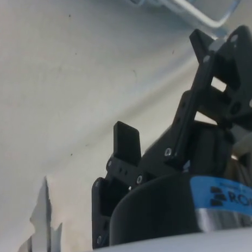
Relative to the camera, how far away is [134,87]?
60.0 cm

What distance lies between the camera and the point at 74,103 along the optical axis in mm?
587

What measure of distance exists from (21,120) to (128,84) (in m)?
0.200

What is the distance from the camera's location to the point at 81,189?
66.7 cm

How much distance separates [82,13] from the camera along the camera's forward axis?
0.528 m

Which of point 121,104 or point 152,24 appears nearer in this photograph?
point 152,24

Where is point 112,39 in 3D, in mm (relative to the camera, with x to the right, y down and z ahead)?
(-23, -145, 555)

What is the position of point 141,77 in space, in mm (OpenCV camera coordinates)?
(28, -86, 596)

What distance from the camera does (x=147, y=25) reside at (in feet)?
1.833

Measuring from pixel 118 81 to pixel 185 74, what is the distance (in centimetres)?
12.5

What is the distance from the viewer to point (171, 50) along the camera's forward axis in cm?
58.7

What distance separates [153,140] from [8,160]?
28.0 cm

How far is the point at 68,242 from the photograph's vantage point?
27.88 inches

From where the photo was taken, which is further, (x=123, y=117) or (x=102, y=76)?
(x=123, y=117)

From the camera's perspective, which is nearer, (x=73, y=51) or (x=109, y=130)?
(x=73, y=51)

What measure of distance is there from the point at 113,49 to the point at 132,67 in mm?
48

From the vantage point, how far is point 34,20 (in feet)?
1.695

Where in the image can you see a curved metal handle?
[203,14]
